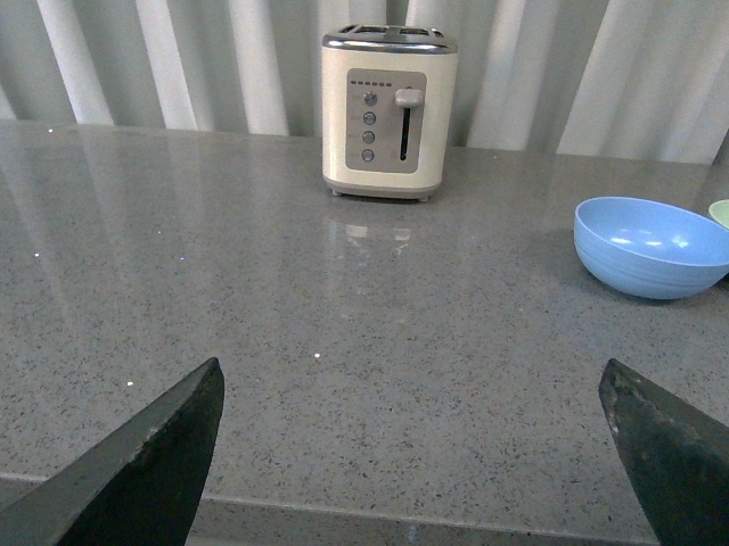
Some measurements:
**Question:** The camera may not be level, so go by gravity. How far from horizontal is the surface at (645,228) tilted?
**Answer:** approx. 64 degrees

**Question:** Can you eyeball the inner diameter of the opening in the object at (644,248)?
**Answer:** approx. 13.0 centimeters

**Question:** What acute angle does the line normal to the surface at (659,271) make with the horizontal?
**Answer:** approx. 15 degrees

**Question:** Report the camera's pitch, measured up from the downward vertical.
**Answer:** approx. 59 degrees

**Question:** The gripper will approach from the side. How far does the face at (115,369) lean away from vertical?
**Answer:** approx. 90 degrees

